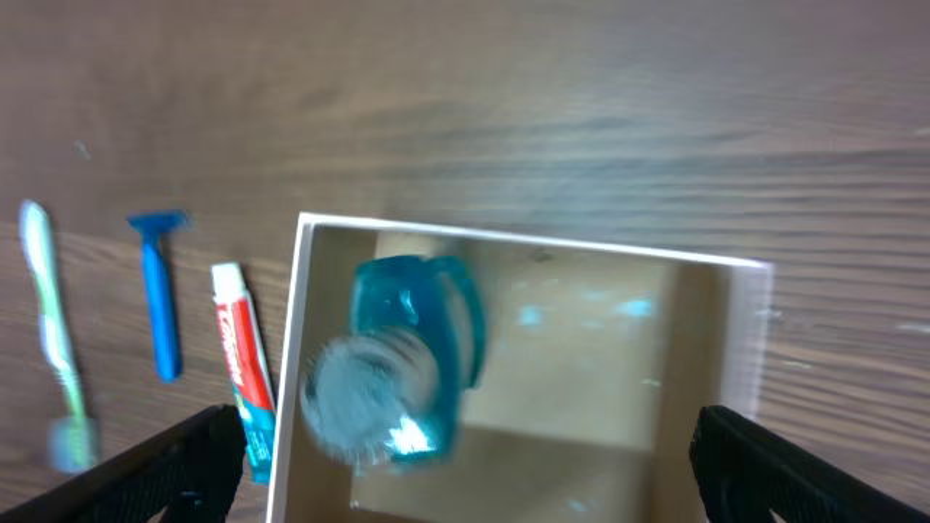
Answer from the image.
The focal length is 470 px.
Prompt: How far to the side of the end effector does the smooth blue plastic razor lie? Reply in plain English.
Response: 208 mm to the left.

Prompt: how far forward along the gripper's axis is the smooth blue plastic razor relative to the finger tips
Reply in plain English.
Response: Around 222 mm forward.

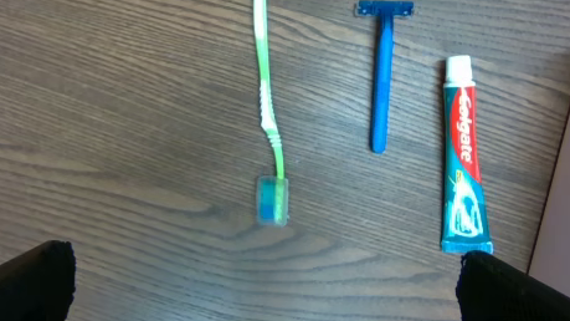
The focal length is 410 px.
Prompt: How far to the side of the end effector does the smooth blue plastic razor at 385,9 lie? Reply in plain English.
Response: 90 mm to the right.

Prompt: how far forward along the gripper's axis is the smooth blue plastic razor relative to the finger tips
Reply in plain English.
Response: Around 235 mm forward.

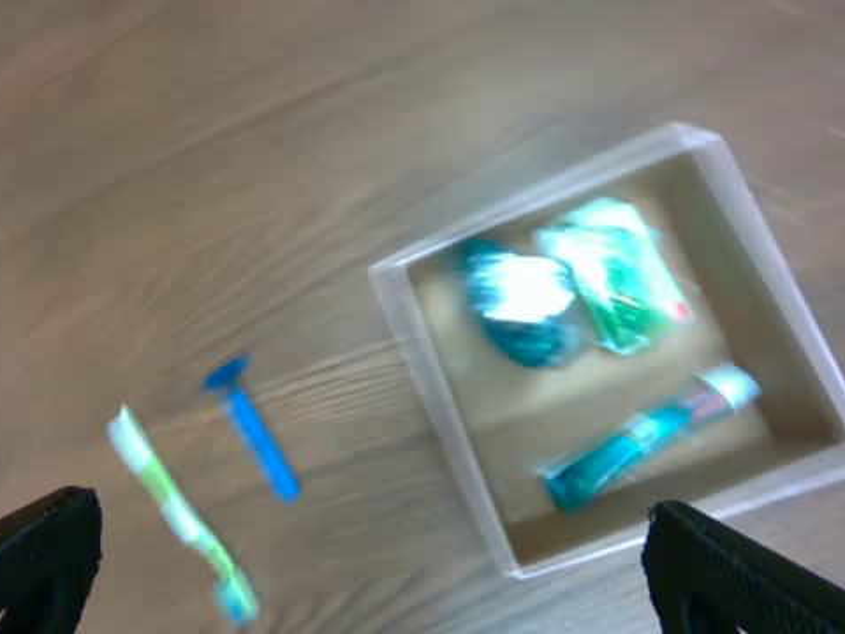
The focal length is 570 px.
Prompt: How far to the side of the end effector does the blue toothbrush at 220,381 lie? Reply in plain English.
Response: 117 mm to the left.

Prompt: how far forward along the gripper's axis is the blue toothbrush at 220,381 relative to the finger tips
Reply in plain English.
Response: Around 312 mm forward.

